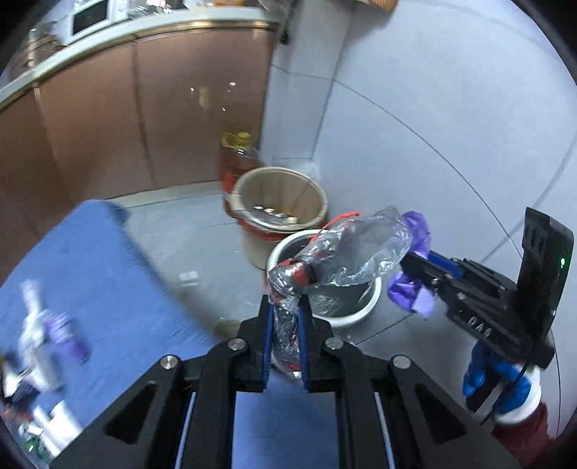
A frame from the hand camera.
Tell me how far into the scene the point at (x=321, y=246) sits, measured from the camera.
11.4 centimeters
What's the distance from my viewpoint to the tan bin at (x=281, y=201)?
79.9 centimeters
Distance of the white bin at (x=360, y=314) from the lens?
39.4 centimeters
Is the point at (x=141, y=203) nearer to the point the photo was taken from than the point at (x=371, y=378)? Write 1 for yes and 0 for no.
0
